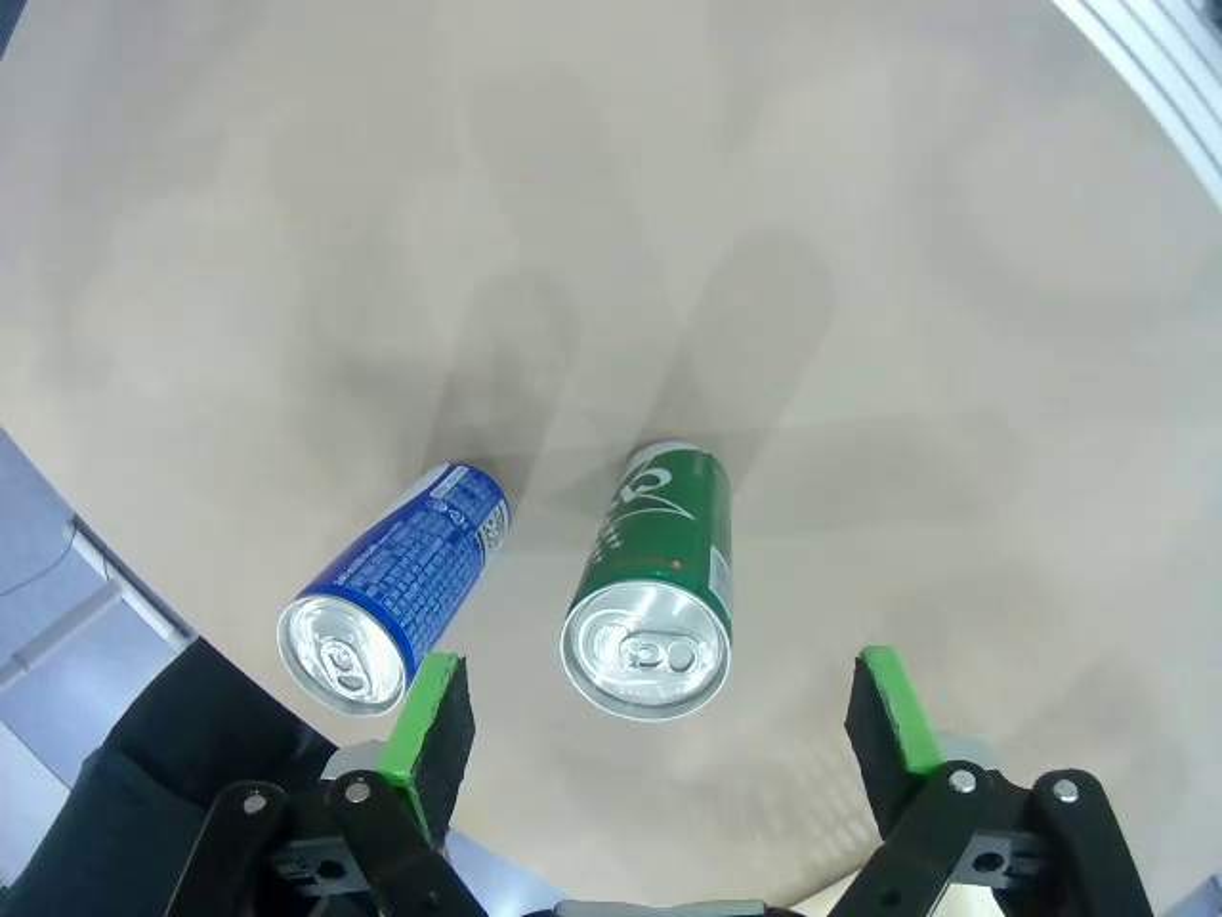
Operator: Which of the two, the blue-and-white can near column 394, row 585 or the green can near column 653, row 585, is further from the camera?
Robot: The blue-and-white can.
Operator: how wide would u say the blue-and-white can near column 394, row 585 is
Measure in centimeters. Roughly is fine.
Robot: About 5 cm.
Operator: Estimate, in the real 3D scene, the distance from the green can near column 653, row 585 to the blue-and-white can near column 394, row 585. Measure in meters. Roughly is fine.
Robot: About 0.10 m.
